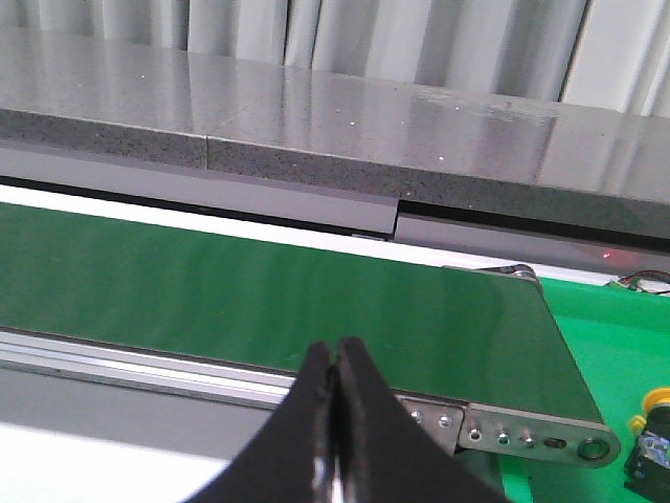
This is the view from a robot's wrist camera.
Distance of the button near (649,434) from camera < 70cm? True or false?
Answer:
true
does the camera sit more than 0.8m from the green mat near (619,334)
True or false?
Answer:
false
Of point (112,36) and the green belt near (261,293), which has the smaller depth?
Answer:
the green belt near (261,293)
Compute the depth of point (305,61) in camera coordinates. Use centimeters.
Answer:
about 112.0cm
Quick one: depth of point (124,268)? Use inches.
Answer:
about 14.0in
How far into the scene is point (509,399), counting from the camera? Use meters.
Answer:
about 0.282m
